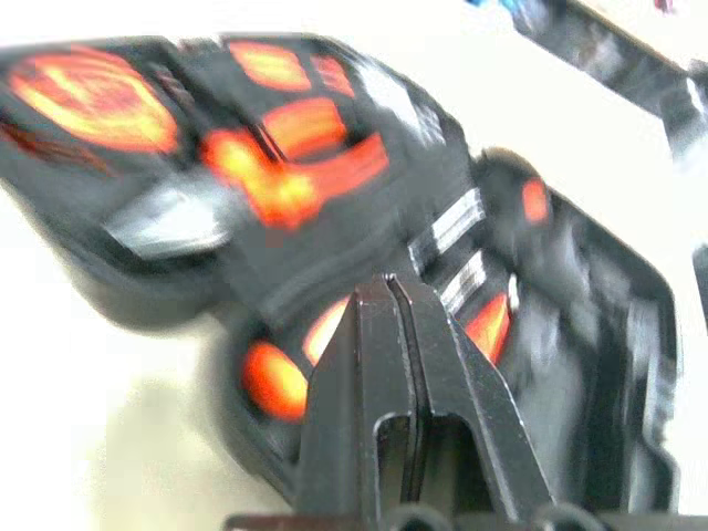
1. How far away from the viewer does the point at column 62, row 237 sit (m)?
The camera is separated from the point at column 62, row 237 by 0.151 m.
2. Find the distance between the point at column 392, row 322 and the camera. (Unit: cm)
The estimated depth of the point at column 392, row 322 from the camera is 7.2 cm.
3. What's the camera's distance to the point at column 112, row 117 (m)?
The range from the camera to the point at column 112, row 117 is 0.174 m.
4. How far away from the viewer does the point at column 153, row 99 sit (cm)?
From the lens, the point at column 153, row 99 is about 18.8 cm away.
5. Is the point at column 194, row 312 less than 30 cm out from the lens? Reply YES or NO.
YES
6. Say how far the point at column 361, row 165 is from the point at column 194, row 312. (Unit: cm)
distance from the point at column 361, row 165 to the point at column 194, row 312 is roughly 10.5 cm
